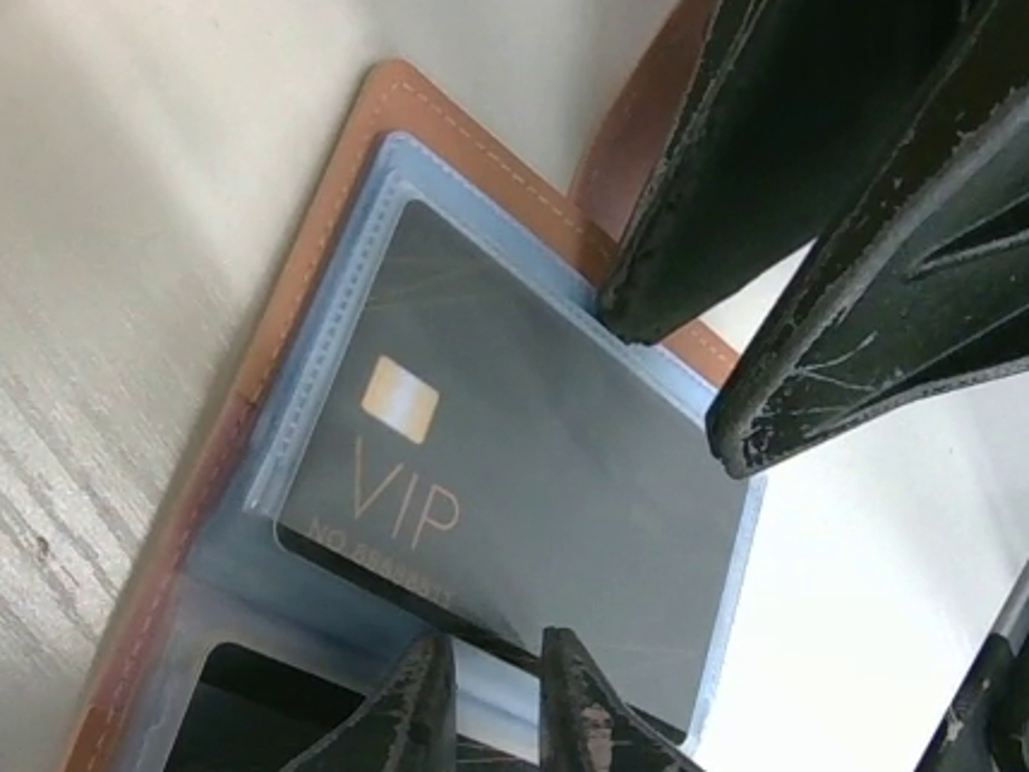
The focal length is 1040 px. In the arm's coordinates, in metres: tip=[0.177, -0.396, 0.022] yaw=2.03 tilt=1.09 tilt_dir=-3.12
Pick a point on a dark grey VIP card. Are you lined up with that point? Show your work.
Dark grey VIP card: pixel (531, 463)
Going straight down, the gripper lands at: (476, 651)
Gap right in the image ≈ 0.010 m
Gap up in the image ≈ 0.029 m
Image right, in the arm's axes = (cos(yaw), sin(yaw)) = (cos(2.03), sin(2.03)) = (-0.443, 0.896)
Image up, in the arm's axes = (-sin(yaw), cos(yaw)) = (-0.896, -0.443)
Move = gap right · image right + gap up · image up = 0.010 · (-0.443, 0.896) + 0.029 · (-0.896, -0.443) = (-0.030, -0.004) m
Target = tip + move = (0.177, -0.396) + (-0.030, -0.004) = (0.147, -0.400) m
Distance to move = √((-0.030)² + (-0.004)²) = 0.030 m
Lined up (within 0.02 m)? 0.030 ≥ 0.02, so no
